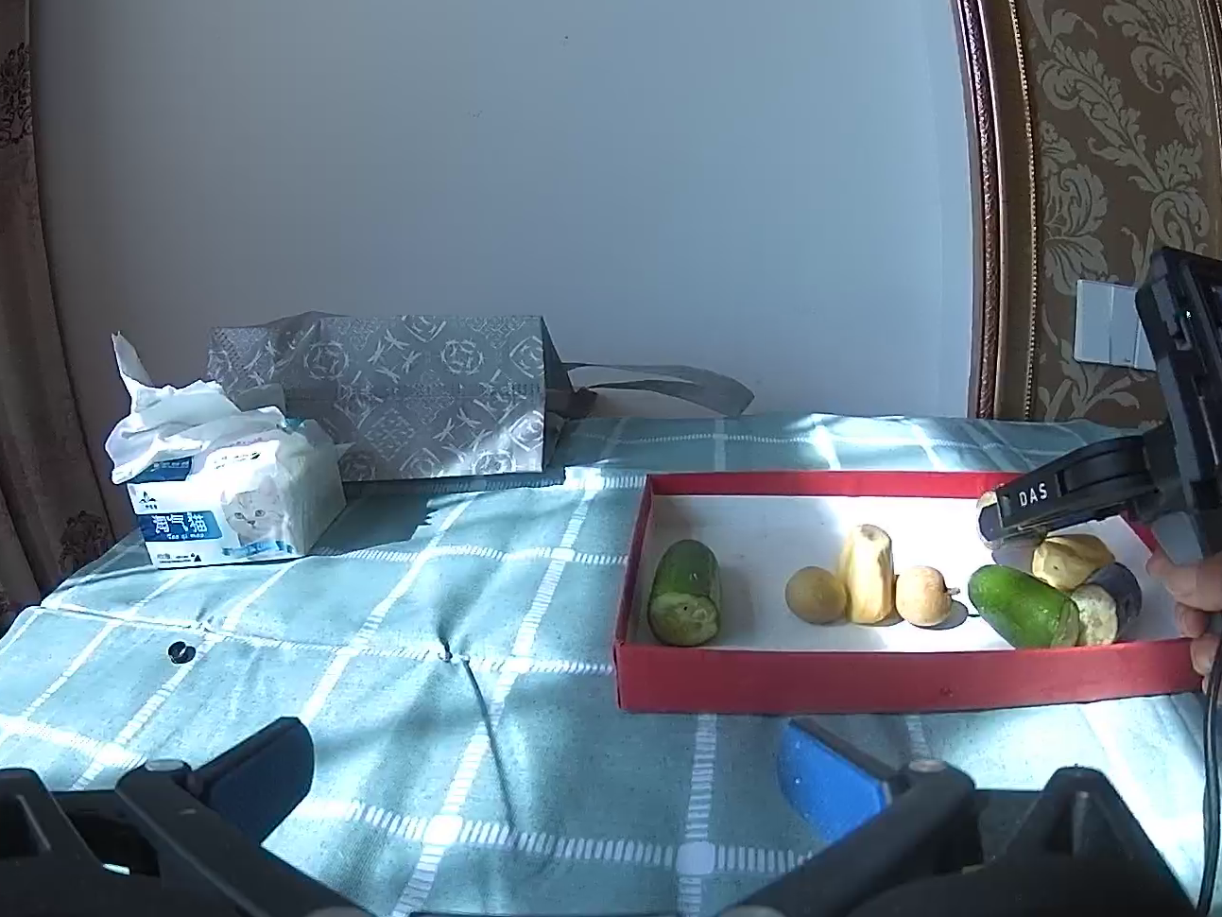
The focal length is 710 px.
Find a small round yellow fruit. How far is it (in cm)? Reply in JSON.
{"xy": [817, 596], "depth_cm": 31.3}
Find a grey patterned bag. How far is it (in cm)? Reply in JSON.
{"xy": [418, 397], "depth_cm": 52.6}
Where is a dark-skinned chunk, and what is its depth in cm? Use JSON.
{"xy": [1110, 602], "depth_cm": 25.3}
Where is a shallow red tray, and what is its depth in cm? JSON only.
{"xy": [852, 685], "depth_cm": 25.8}
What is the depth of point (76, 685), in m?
0.333
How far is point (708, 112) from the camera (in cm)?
63.2
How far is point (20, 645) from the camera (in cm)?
37.8
